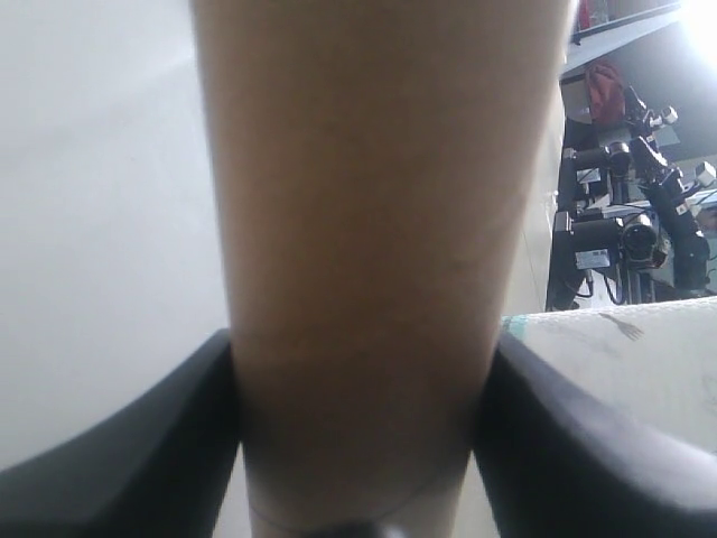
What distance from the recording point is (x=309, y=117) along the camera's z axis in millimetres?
64

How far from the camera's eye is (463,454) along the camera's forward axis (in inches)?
3.76

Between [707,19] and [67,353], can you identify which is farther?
[707,19]

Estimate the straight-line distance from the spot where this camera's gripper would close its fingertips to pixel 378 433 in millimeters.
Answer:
31

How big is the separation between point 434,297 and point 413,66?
32 millimetres

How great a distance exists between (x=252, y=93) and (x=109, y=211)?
11.3cm

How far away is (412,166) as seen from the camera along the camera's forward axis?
6.6cm

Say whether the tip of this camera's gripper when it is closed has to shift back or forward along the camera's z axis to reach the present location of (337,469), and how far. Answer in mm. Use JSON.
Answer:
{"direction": "back", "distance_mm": 26}

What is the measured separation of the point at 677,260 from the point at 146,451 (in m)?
1.230

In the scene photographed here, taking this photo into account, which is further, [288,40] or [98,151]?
[98,151]

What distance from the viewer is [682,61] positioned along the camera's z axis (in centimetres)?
311.5

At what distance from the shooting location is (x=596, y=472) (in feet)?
0.210

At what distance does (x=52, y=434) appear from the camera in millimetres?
134

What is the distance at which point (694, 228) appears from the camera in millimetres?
1076

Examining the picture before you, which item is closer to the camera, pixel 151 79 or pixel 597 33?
pixel 151 79

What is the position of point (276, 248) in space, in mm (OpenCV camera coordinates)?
(-11, 1, 74)

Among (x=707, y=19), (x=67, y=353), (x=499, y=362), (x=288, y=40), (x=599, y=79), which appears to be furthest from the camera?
(x=599, y=79)

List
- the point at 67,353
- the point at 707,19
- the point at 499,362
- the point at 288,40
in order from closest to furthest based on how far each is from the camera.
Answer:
the point at 288,40
the point at 499,362
the point at 67,353
the point at 707,19

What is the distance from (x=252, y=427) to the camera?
0.088m

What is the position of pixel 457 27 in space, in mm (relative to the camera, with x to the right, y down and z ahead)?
(11, -23, 60)

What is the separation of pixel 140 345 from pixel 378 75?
0.131 meters

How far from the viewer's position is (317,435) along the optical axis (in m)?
0.090

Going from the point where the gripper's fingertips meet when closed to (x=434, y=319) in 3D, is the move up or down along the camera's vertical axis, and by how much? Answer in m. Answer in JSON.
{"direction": "up", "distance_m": 0.021}

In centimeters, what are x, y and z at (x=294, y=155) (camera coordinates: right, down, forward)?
(-0.8, -1.1, 6.7)

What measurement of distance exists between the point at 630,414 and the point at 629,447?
0.216 meters

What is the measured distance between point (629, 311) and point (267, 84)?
0.925ft

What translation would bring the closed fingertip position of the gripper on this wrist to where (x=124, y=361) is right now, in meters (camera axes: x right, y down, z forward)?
(-0.067, 0.001, 0.038)
